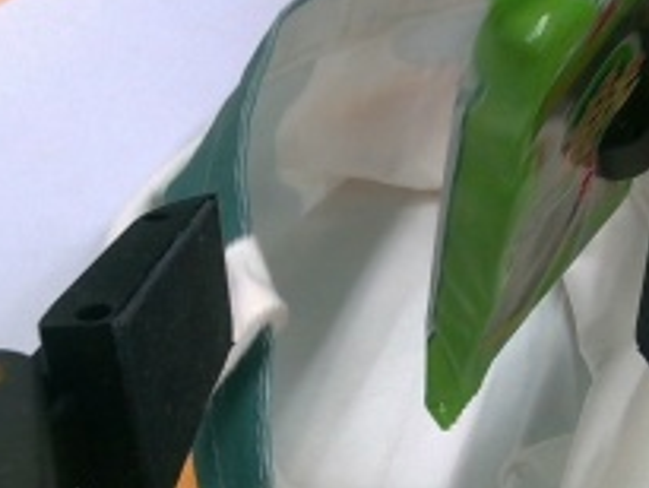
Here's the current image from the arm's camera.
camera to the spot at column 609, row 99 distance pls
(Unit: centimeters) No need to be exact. That's 18 centimeters.
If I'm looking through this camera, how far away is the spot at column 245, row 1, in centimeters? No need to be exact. I'd say 49 centimeters.
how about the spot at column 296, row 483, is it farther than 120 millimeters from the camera yes
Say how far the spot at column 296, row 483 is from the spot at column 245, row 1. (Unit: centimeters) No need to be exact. I get 35 centimeters.
